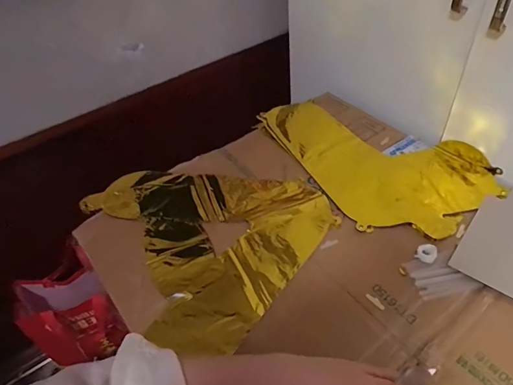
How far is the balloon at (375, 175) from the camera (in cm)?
70.0
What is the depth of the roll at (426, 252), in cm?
53.6
